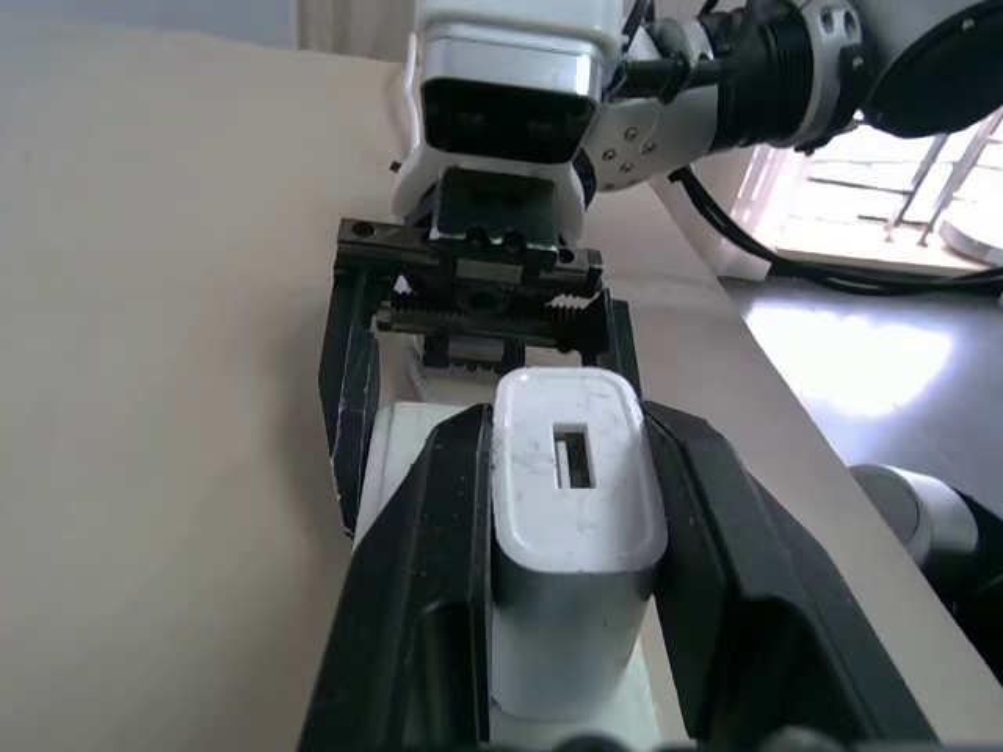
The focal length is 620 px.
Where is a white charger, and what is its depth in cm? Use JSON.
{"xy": [568, 541], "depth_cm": 7.7}
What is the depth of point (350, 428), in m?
0.156
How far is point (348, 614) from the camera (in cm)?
6.1
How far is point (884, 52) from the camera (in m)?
0.241
